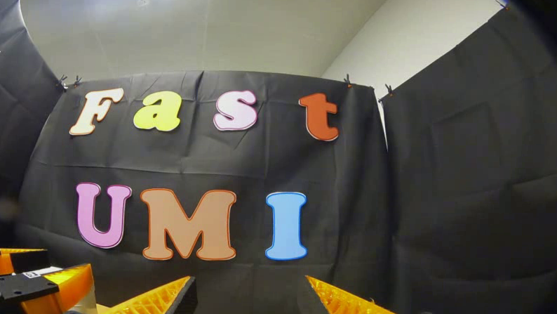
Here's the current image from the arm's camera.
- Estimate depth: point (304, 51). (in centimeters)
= 246.2
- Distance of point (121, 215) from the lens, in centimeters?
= 68.6
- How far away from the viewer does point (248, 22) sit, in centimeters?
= 201.8
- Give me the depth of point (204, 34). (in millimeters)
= 2074
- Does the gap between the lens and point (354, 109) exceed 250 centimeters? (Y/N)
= N
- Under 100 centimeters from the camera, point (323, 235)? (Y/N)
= Y
